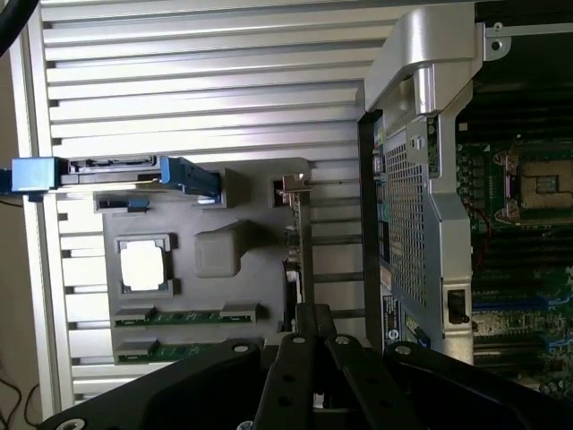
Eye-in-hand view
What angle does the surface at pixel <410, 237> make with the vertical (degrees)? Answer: 1°.
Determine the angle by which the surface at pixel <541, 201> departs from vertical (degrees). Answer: 89°.
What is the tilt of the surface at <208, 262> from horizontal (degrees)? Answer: 0°.
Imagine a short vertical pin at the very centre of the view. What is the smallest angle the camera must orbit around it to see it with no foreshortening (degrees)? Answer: 87°.
